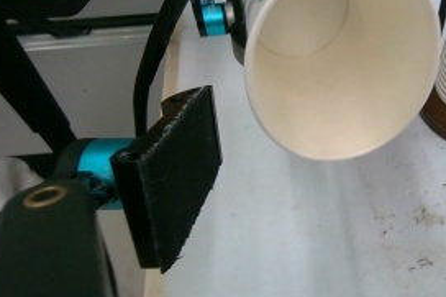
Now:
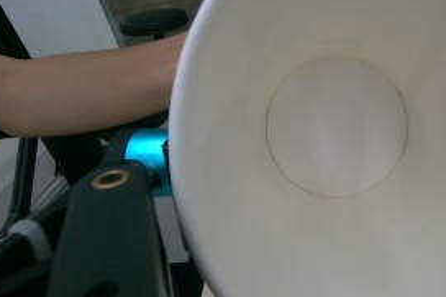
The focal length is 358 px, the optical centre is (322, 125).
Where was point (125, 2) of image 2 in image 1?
out of view
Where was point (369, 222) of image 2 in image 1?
[293, 117]
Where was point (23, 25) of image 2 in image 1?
out of view
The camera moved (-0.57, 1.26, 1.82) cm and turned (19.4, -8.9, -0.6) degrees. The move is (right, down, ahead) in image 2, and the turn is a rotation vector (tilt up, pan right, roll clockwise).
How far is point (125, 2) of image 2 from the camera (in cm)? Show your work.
In image 1: out of view, so can't triangulate
Estimated depth ≈ 209.9 cm
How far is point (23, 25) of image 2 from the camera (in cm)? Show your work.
In image 1: out of view, so can't triangulate
Estimated depth ≈ 185.9 cm
